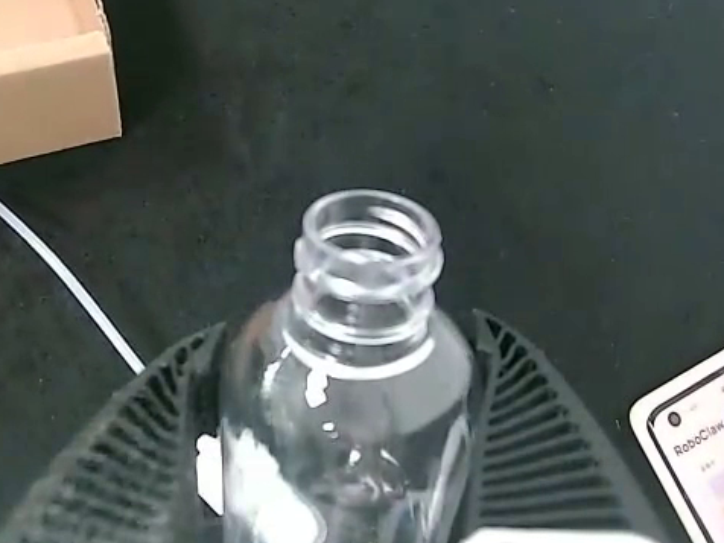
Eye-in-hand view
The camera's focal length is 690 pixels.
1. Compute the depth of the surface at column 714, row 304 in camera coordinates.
Around 26cm
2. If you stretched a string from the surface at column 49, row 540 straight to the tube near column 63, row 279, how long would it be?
Around 14cm
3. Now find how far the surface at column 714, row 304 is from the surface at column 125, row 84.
Around 23cm
